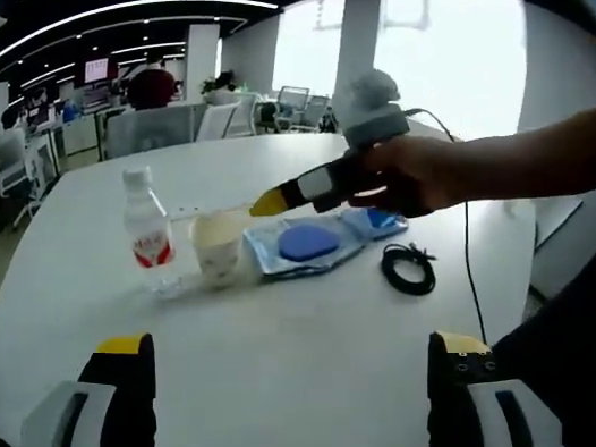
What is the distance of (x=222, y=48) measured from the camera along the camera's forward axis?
4.93m

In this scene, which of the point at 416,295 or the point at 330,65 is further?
the point at 330,65

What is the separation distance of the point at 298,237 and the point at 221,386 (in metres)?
0.26

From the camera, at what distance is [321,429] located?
172 millimetres

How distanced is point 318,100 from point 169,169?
264.8 centimetres

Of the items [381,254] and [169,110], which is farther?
[169,110]

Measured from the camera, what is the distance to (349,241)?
1.357 feet

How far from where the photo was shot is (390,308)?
30.7 centimetres

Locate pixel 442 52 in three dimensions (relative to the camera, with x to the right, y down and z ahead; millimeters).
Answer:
(1454, -1731, 1635)

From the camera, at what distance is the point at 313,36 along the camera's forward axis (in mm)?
3039

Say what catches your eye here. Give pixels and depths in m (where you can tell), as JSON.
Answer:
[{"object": "cream paper cup", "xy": [220, 244], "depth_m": 0.287}, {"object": "clear water bottle", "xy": [146, 235]}, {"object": "coiled black cable", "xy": [407, 270]}, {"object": "white table", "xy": [291, 332], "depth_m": 0.271}]

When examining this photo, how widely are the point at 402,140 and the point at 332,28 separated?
3.77 meters

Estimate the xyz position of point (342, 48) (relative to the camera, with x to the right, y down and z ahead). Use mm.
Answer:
(617, -2452, 2670)

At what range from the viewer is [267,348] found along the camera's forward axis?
0.822 feet

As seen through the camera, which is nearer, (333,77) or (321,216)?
(321,216)

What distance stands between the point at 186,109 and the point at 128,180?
0.98 m

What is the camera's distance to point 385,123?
190 millimetres

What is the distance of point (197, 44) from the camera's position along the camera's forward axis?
3.84 meters
